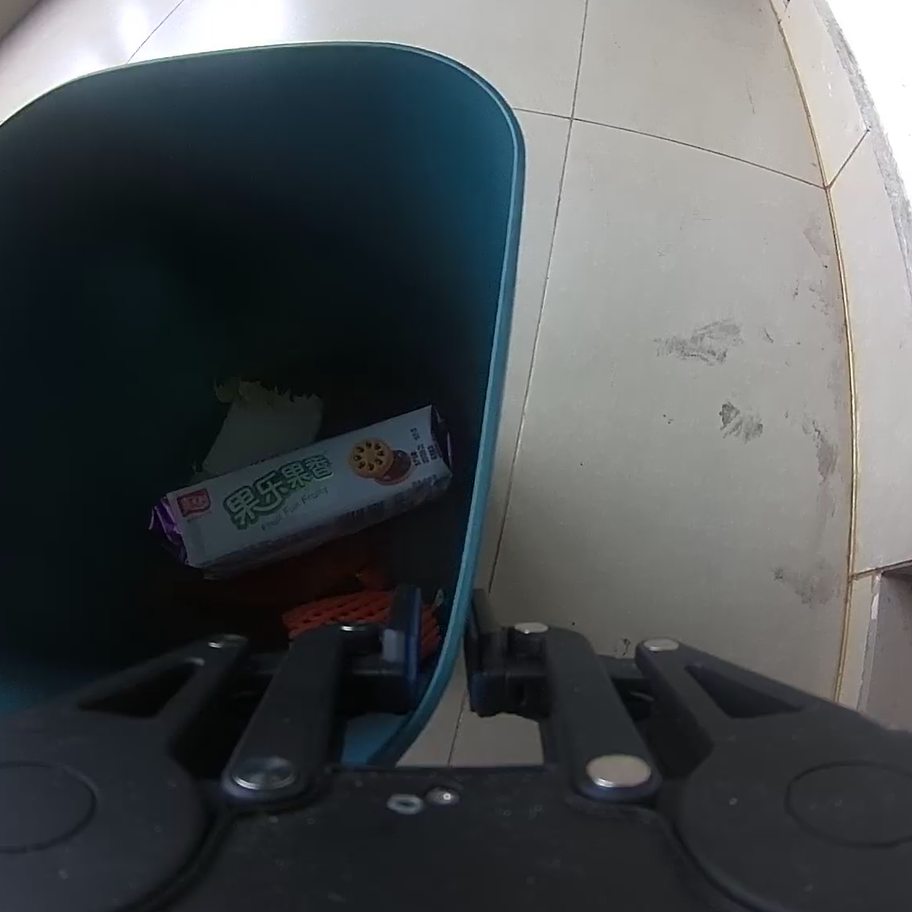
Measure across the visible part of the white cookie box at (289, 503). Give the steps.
Real size ~ 16.3 cm
Opposite edges: (174, 542), (444, 452)
Size in pixels = sqrt((444 - 174)**2 + (542 - 452)**2) = 285 px
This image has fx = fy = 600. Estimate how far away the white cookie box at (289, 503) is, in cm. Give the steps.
Depth = focal length * real size / size in pixels = 600 * 16.3 / 285 = 34.3 cm
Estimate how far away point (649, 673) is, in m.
0.084
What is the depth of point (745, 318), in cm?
44.1
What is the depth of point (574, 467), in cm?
40.7
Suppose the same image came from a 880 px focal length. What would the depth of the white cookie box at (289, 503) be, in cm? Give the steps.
Depth = focal length * real size / size in pixels = 880 * 16.3 / 285 = 50.3 cm
